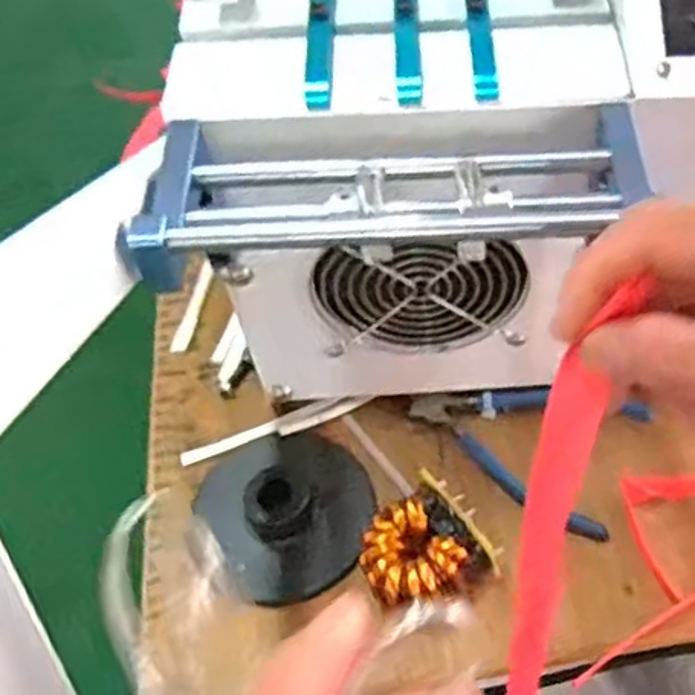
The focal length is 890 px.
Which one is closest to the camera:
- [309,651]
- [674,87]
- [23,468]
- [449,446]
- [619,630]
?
[309,651]

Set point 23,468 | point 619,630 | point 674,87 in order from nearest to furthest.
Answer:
1. point 674,87
2. point 619,630
3. point 23,468

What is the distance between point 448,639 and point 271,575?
0.104 metres

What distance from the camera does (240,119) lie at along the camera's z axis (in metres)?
0.386

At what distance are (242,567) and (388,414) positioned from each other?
0.411 feet

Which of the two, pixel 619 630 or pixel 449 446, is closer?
pixel 619 630

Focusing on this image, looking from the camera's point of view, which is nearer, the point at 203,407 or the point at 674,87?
the point at 674,87

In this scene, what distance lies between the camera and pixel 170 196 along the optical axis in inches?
14.18

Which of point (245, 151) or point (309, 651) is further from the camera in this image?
point (245, 151)

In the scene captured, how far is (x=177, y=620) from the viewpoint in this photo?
50.8cm

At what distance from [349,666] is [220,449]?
39.3cm

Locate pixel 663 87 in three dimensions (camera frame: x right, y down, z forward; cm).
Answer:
(13.5, -11.2, 36.6)

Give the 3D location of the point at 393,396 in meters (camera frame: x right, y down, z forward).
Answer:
(0.030, 0.031, 0.561)

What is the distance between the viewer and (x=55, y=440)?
0.942 m

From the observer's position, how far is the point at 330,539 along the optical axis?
51.7cm

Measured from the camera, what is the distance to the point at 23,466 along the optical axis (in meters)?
0.922

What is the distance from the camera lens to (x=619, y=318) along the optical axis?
9.81 inches

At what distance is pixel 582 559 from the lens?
49.5cm

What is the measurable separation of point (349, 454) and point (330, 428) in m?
0.024

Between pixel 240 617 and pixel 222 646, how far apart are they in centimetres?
1.7

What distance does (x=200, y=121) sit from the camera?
38.7 cm

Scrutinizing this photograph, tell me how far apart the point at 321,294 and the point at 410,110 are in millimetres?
129

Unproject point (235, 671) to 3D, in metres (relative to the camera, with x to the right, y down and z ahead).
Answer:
(-0.056, 0.168, 0.480)
